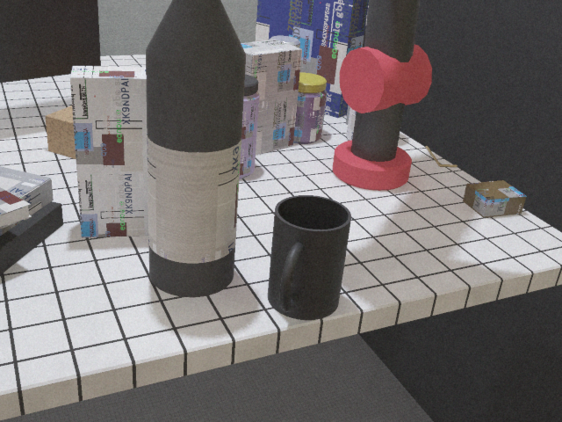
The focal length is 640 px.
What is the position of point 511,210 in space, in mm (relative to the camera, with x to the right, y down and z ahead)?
(306, -1, 857)

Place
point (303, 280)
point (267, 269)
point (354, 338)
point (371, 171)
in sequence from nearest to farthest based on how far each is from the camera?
point (303, 280) → point (267, 269) → point (371, 171) → point (354, 338)

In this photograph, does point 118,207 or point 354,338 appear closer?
point 118,207

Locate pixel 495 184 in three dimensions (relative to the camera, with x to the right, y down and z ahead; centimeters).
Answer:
(29.3, -3.6, 87.9)

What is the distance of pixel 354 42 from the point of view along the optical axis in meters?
1.107

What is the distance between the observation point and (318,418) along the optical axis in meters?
1.683

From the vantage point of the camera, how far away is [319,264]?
593 millimetres

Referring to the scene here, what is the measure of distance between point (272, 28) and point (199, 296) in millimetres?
678

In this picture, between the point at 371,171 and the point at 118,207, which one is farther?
the point at 371,171

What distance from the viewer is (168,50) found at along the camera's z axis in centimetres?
53.5

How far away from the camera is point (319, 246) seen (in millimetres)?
584

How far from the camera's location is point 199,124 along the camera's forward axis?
55.6 centimetres

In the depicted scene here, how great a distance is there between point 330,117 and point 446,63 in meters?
0.467

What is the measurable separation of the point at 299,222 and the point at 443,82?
96.9 cm

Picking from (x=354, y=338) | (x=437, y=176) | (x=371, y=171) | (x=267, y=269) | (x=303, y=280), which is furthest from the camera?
(x=354, y=338)

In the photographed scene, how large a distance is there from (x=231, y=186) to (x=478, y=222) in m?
0.379

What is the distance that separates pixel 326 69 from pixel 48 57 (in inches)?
18.20

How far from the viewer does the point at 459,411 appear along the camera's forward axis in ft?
5.251

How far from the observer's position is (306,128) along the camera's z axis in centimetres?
101.0

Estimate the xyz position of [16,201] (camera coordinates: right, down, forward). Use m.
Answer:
(-0.261, -0.009, 0.636)

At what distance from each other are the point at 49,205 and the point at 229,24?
0.314 m

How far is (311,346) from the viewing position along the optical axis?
1939 millimetres
